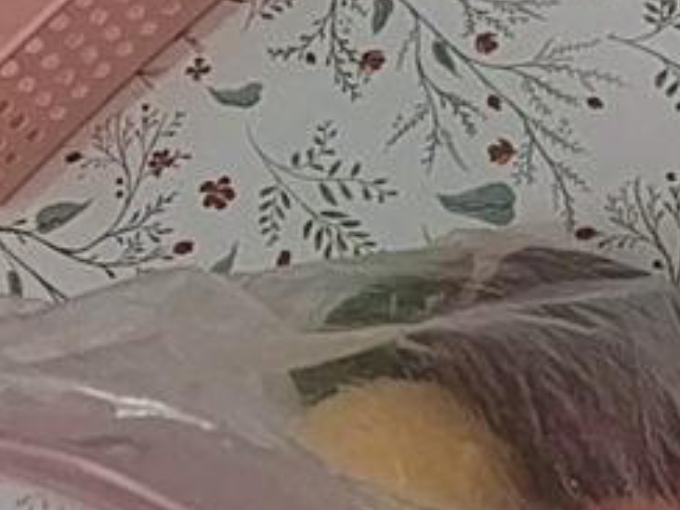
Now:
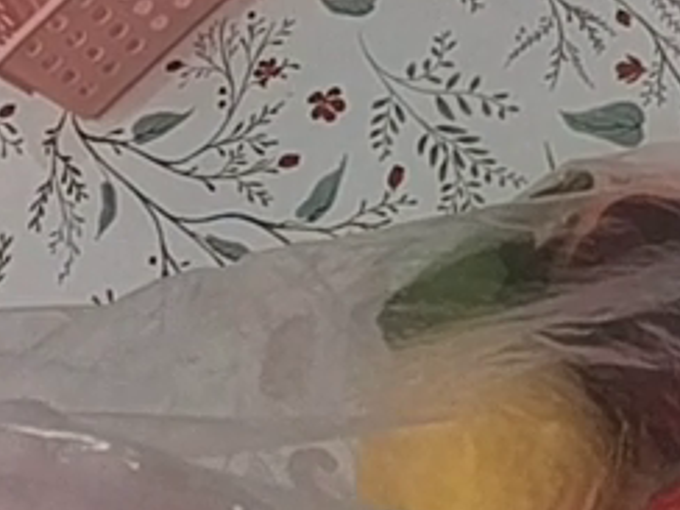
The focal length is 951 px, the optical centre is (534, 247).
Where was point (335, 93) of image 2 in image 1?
[225, 182]
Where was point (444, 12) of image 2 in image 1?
[326, 102]
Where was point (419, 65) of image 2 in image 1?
[303, 154]
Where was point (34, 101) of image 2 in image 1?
out of view
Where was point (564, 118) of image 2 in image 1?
[440, 200]
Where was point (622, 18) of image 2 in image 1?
[493, 102]
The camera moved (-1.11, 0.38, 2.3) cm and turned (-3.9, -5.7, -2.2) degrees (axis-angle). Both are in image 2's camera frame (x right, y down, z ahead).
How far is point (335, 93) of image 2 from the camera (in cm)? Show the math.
In image 1: (225, 182)
Lens distortion: too large to triangulate
Estimated depth ≈ 39.9 cm
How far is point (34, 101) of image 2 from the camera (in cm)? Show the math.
In image 1: out of view, so can't triangulate
Estimated depth ≈ 42.5 cm
